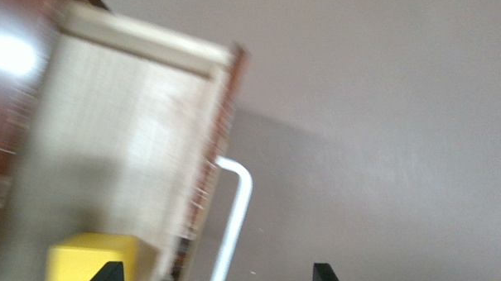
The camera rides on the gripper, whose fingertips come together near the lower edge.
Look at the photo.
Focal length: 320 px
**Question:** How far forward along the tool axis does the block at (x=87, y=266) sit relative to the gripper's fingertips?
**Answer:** Close to 2.7in.

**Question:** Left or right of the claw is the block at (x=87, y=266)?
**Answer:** I'd say left.

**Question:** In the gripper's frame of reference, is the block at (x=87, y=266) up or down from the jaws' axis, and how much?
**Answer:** Move the gripper 0.9in down.

